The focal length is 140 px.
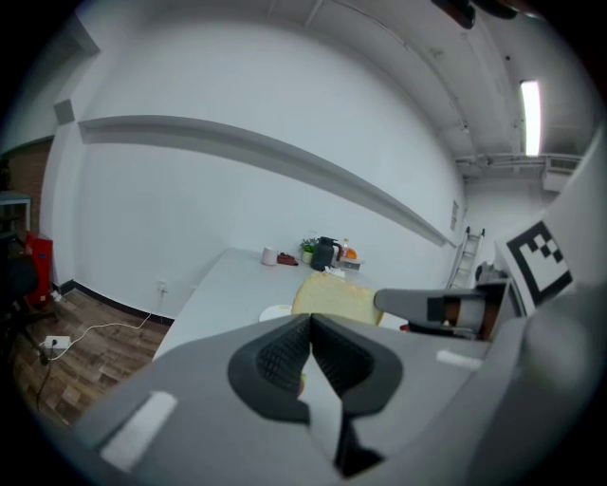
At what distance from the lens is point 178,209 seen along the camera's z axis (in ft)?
2.326

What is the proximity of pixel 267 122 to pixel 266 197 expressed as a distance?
47.8cm

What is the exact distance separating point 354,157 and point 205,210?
1.097 metres

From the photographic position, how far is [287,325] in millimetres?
85

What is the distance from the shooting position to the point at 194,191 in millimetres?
730

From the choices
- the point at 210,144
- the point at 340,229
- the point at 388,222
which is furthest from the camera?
the point at 388,222

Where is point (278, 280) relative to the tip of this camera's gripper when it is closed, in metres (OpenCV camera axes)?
(-0.121, 0.108, 0.492)

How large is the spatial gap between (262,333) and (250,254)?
850 millimetres

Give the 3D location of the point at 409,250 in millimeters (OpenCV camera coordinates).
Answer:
(1277, 83, 1520)

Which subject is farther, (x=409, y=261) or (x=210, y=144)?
(x=409, y=261)

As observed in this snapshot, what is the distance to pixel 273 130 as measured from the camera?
0.730m

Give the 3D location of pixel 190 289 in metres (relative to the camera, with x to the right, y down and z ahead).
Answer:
(-0.782, 0.313, 0.803)

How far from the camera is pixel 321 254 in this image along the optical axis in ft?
2.842

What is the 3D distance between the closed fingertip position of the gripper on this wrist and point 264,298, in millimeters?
372

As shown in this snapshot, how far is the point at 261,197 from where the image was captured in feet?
2.911

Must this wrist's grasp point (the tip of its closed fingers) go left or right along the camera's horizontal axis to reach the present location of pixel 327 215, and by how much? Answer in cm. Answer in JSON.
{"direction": "right", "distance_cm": 17.0}

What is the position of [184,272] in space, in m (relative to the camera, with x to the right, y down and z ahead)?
(-0.795, 0.196, 0.776)

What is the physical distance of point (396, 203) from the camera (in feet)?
4.040

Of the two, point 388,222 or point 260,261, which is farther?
point 388,222

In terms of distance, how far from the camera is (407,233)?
146.1 cm

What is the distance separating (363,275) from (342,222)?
1.477 ft

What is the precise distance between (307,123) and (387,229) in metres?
1.176

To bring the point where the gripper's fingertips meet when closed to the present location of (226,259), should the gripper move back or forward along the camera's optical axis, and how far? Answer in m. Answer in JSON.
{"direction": "forward", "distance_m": 0.561}

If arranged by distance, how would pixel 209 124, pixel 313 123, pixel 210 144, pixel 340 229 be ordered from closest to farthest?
pixel 209 124
pixel 210 144
pixel 313 123
pixel 340 229

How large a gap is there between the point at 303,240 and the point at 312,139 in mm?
698

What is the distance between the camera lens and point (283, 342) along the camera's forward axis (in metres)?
0.071
